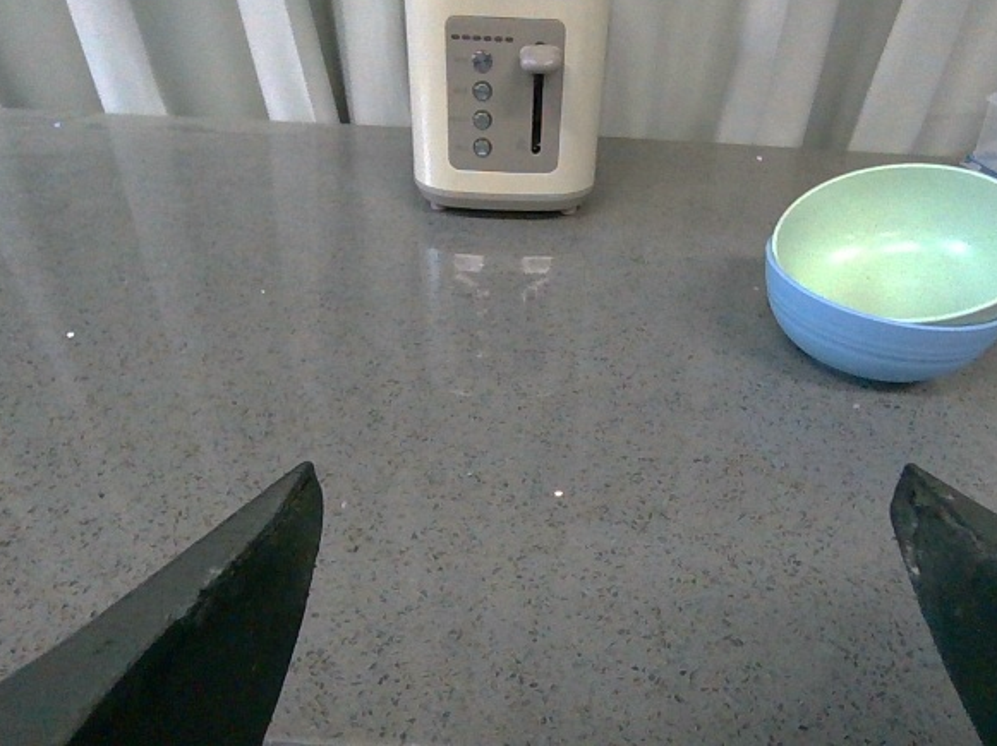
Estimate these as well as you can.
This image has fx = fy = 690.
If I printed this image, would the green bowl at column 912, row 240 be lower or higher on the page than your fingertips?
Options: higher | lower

higher

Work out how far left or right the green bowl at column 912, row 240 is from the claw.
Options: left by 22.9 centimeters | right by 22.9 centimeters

right by 22.9 centimeters

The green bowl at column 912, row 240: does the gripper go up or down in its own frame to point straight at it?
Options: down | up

down

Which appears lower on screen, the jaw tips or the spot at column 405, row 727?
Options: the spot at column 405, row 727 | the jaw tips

the spot at column 405, row 727

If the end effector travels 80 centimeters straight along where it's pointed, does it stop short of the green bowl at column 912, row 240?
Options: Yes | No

No

